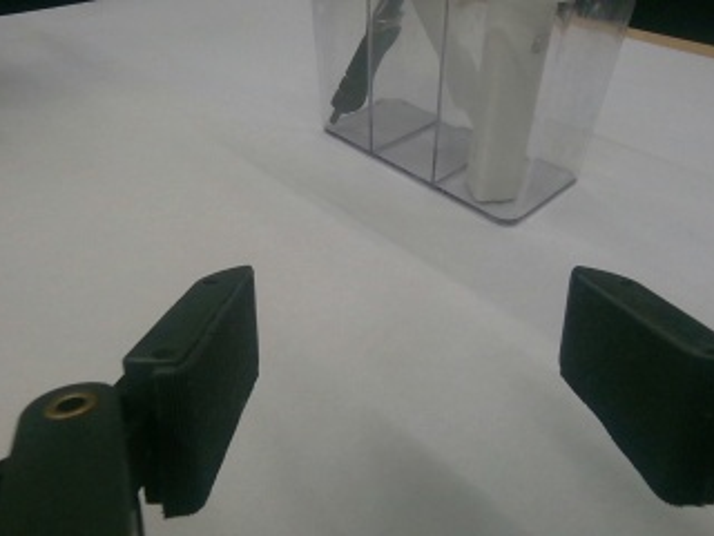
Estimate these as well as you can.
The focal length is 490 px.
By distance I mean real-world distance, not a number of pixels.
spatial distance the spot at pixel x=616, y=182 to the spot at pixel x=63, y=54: 15.5in
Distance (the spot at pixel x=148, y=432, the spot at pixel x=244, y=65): 13.2in
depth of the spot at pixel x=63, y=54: 14.5in
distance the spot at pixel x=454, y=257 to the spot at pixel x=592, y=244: 2.2in
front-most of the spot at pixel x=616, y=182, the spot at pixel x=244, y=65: the spot at pixel x=616, y=182
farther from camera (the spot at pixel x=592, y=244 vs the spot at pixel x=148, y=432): the spot at pixel x=592, y=244
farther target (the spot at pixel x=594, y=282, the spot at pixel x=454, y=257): the spot at pixel x=454, y=257
